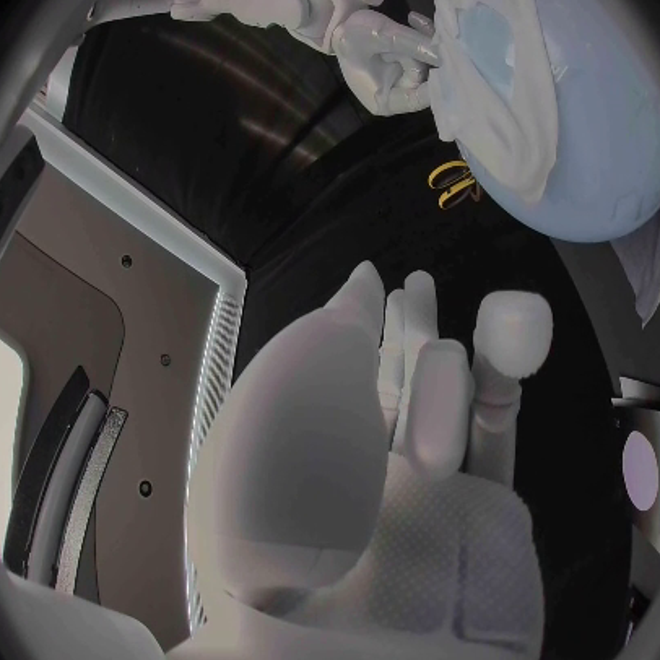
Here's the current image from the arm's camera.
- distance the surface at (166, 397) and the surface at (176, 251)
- Roughly 79.3 cm in a straight line.
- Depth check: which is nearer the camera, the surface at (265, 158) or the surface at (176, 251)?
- The surface at (265, 158), by the look of it.
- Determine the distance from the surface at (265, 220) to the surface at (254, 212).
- Approximately 9.2 cm.
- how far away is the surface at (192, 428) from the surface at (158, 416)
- Around 21.5 cm, point to point.
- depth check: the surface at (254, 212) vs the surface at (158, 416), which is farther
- Farther: the surface at (254, 212)
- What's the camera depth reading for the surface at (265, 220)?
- Approximately 144.1 cm.
